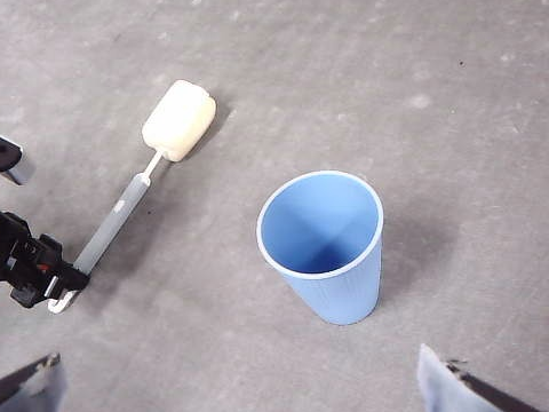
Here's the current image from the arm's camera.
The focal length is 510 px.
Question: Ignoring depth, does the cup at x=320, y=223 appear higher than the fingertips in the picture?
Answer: yes

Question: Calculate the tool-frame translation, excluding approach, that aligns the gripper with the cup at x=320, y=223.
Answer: right 5.7 cm / down 3.7 cm

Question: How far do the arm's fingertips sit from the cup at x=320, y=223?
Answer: 27.0 cm

